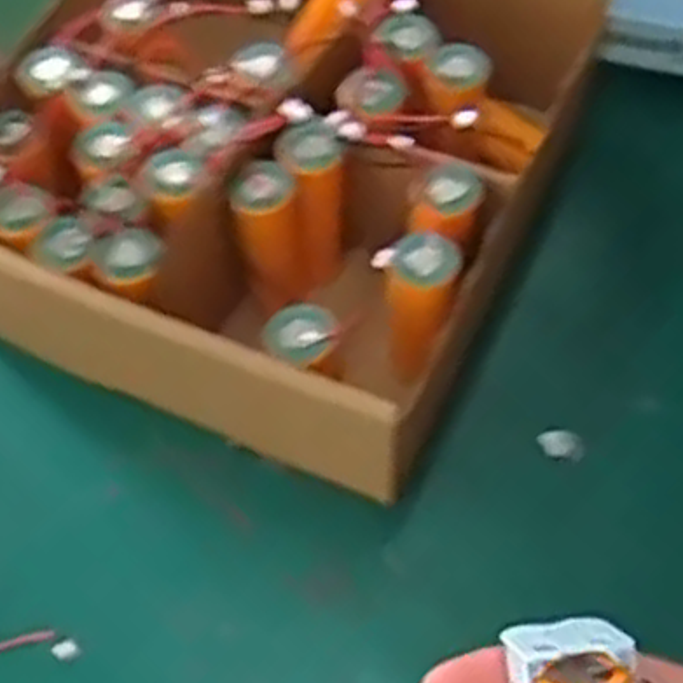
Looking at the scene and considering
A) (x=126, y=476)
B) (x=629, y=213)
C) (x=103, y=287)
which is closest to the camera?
(x=103, y=287)

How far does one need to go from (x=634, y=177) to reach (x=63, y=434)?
0.241 metres

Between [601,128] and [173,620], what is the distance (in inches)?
9.91

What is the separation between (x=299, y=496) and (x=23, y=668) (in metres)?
0.110

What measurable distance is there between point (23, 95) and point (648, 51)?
0.802ft

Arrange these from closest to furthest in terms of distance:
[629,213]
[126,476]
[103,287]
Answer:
[103,287], [126,476], [629,213]

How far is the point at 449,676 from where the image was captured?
0.977 ft

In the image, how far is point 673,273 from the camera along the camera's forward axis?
0.472 metres

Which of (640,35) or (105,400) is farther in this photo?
(640,35)

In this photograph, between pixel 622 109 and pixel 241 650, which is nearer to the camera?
pixel 241 650

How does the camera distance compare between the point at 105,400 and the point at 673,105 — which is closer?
the point at 105,400

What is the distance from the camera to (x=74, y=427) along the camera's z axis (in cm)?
43.3

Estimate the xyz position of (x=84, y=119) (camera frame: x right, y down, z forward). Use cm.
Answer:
(-8.9, -7.7, 41.4)

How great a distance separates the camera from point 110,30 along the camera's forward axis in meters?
0.435

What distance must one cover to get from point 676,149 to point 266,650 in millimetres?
257

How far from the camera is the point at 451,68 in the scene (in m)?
0.421

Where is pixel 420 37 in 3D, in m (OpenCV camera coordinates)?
(0.027, -0.107, 0.433)

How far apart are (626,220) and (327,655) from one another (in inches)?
8.14

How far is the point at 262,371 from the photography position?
36.6 centimetres

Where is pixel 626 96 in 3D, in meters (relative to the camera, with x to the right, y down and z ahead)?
(0.113, -0.097, 0.491)

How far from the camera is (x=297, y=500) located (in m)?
0.416

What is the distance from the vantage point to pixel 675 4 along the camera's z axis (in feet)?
1.608

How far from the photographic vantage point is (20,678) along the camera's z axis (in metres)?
0.382
